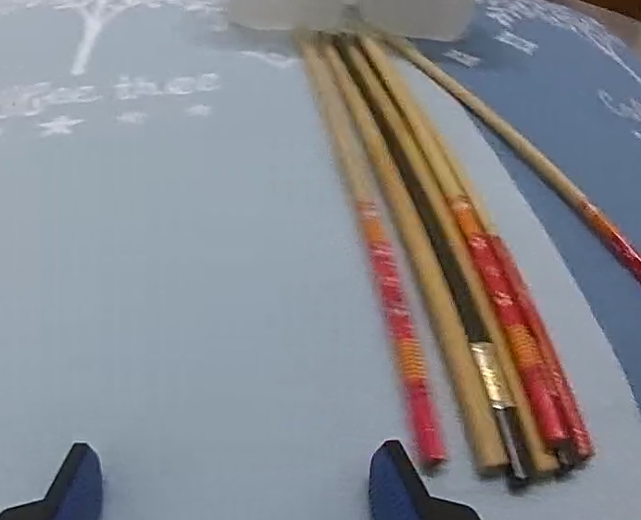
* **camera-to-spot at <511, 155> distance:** 22.9 cm
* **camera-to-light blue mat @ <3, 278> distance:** 14.9 cm
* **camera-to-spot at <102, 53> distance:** 25.5 cm
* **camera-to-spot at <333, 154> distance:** 21.1 cm
